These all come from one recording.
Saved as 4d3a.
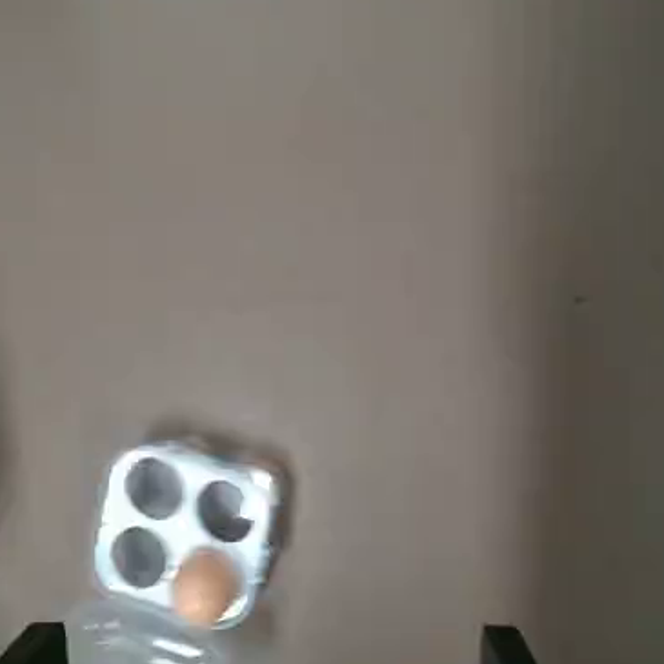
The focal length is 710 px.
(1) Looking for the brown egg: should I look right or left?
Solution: left
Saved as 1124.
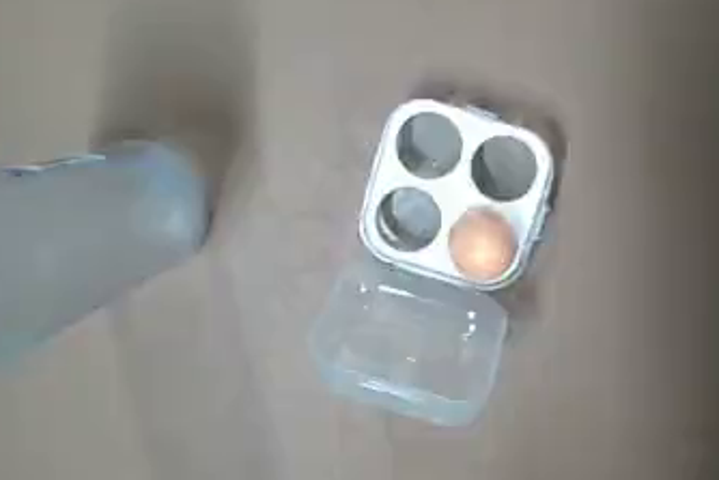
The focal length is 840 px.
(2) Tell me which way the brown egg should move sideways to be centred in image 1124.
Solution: left
